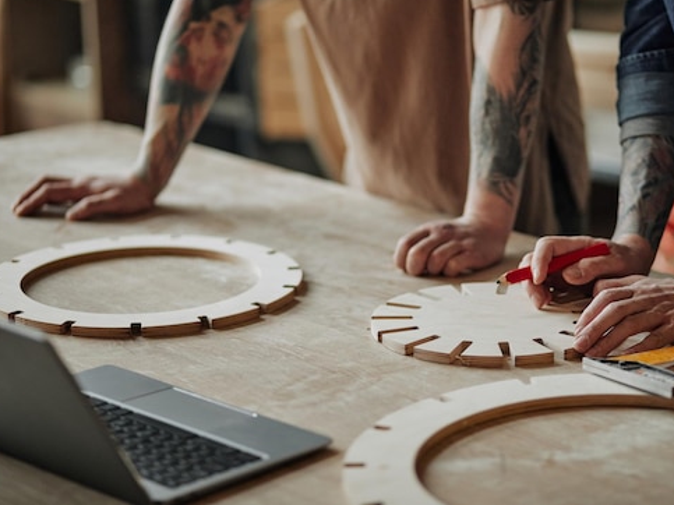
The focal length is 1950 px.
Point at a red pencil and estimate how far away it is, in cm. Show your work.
Pixel: (551, 265)
Endpoints: (497, 283), (607, 246)
Apparent size = √((607 − 497)² + (283 − 246)²) = 116 px
True size ≈ 11.9 cm
Depth = focal length × true size / apparent size = 1950 × 11.9 / 116 = 200.0 cm
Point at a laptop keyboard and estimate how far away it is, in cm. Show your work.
Pixel: (168, 448)
Endpoints: (90, 401), (258, 459)
Apparent size = √((258 − 90)² + (459 − 401)²) = 178 px
True size ≈ 15.0 cm
Depth = focal length × true size / apparent size = 1950 × 15.0 / 178 = 164.3 cm
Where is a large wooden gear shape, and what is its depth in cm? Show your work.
Pixel: (477, 325)
Endpoints: (371, 322), (572, 328)
Apparent size = √((572 − 371)² + (328 − 322)²) = 201 px
True size ≈ 19.7 cm
Depth = focal length × true size / apparent size = 1950 × 19.7 / 201 = 191.1 cm
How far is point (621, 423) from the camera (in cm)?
170.7
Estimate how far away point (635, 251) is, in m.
2.094
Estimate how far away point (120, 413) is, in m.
1.707
